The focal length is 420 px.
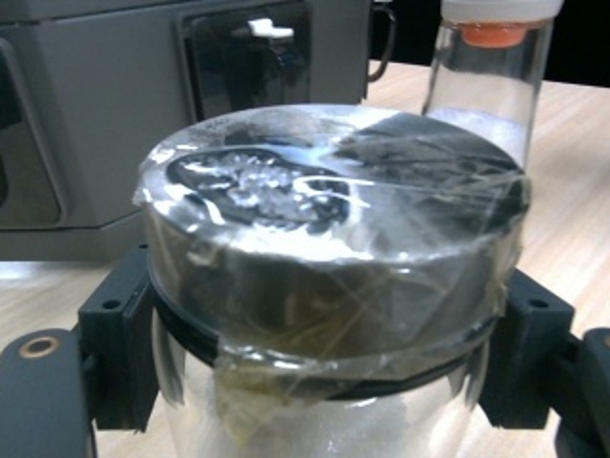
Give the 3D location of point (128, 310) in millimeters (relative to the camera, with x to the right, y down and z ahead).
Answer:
(-32, 15, 73)

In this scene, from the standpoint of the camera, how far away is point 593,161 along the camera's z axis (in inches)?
15.50

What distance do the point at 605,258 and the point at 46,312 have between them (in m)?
0.333

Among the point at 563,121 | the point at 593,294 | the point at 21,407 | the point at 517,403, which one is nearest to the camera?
the point at 21,407

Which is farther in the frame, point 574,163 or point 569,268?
point 574,163

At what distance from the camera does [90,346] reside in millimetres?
71

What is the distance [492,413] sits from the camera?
8.5 centimetres

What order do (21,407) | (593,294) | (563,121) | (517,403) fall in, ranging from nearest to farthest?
(21,407) → (517,403) → (593,294) → (563,121)

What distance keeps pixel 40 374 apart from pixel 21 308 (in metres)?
0.212

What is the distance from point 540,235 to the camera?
289 mm

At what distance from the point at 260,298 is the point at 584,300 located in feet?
0.766

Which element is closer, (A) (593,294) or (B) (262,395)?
(B) (262,395)

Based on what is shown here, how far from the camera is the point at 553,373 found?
7.8 centimetres

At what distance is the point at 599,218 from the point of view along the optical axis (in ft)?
1.003

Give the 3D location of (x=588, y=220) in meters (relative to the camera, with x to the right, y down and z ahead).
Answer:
(0.195, -0.006, 0.304)

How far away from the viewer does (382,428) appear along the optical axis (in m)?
0.067

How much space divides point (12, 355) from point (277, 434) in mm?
44

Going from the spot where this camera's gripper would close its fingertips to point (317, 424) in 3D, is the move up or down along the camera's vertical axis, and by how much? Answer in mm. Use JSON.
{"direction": "down", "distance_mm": 23}

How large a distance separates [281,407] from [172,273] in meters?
0.026

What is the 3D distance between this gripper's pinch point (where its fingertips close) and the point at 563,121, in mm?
494

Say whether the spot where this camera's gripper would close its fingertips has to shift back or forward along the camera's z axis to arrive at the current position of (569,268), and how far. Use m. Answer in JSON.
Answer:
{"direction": "forward", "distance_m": 0.144}

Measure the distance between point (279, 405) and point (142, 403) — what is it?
0.032 meters

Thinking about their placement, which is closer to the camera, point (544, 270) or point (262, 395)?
point (262, 395)

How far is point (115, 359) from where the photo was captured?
72 millimetres

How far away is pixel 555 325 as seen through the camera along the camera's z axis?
0.078 metres

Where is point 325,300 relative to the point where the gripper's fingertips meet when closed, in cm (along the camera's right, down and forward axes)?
(0.3, 0.2, -5.7)

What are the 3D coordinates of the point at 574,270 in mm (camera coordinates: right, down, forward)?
(157, 24, 256)
